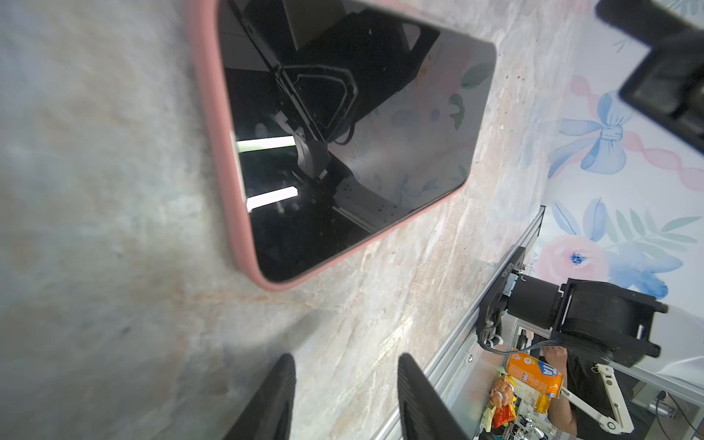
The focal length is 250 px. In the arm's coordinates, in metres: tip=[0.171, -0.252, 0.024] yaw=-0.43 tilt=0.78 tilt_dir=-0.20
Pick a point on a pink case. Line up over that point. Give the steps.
Pink case: at (243, 240)
Going straight down, the gripper lands at: (314, 342)
Error right in the picture ≈ -0.029 m
Error up in the picture ≈ 0.054 m
Picture right, in the arm's axes = (cos(yaw), sin(yaw)) = (cos(-0.43), sin(-0.43)) = (0.909, -0.417)
Picture up, in the arm's axes = (-sin(yaw), cos(yaw)) = (0.417, 0.909)
Move = error right × picture right + error up × picture up = -0.029 × (0.909, -0.417) + 0.054 × (0.417, 0.909) = (-0.004, 0.061) m
New position = tip + move = (0.171, -0.252) + (-0.004, 0.061) = (0.167, -0.191) m
Distance to move = √((-0.004)² + 0.061²) = 0.061 m
Lined up before the move (within 0.02 m)? 0.061 ≥ 0.02, so no
